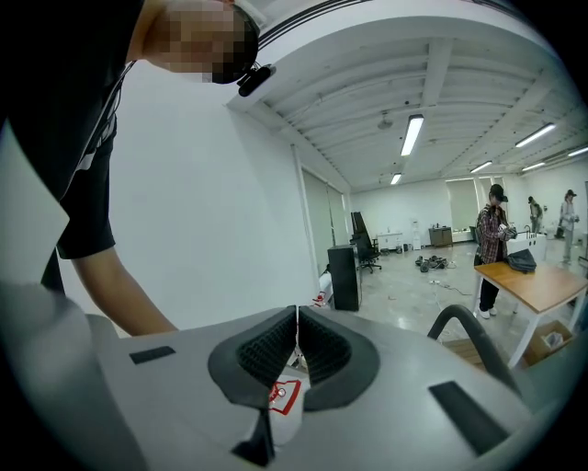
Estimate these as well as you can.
What's the camera's distance to the surface at (x=233, y=130)?

I'd estimate 0.97 m.

What's the camera's distance to the surface at (x=313, y=248)?

I'd estimate 1.95 m.

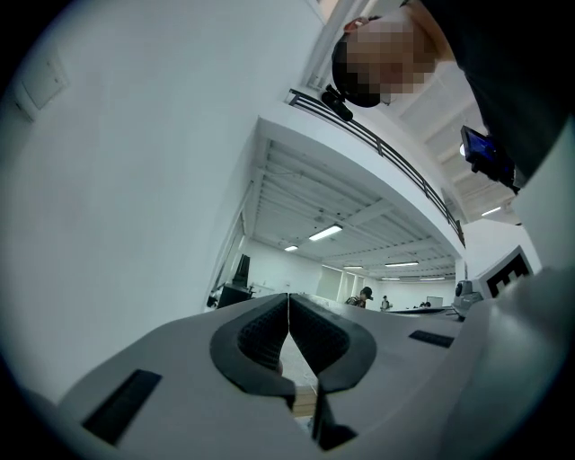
What's the camera's distance to the surface at (x=287, y=215)?

I'd estimate 3.32 m.

What's the camera's distance to the surface at (x=334, y=161)?

I'd estimate 1.25 m.

